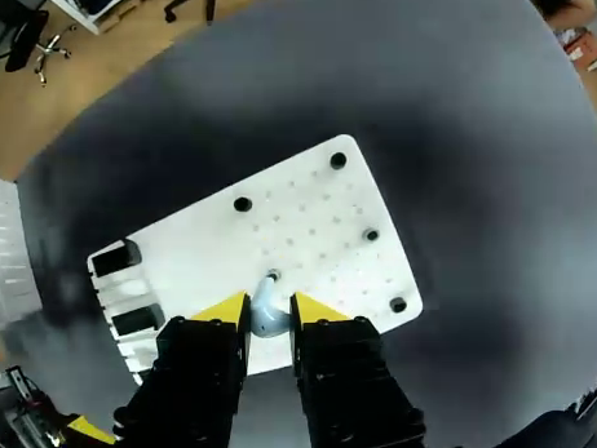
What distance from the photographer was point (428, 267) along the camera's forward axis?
204 millimetres

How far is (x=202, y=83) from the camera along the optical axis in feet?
0.74

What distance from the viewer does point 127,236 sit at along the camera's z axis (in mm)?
229

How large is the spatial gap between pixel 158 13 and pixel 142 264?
5.271ft

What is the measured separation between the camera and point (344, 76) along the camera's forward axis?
0.21 meters

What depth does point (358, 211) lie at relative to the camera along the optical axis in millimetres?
205

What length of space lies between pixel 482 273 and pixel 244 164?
0.750 ft

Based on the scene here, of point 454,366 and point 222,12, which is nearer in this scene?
point 454,366

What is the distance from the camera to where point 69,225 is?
24.8 centimetres

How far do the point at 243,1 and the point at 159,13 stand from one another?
530 mm

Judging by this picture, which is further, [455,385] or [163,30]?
[163,30]

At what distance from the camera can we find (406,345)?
0.676 feet

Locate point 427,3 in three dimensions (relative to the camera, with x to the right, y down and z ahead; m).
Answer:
(0.148, -0.235, 0.201)

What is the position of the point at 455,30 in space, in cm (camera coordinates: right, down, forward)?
(17.2, -19.6, 19.8)

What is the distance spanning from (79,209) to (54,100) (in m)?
1.79

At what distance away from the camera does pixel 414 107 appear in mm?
205

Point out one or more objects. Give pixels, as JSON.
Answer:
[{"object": "small pale earbud", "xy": [270, 307]}]
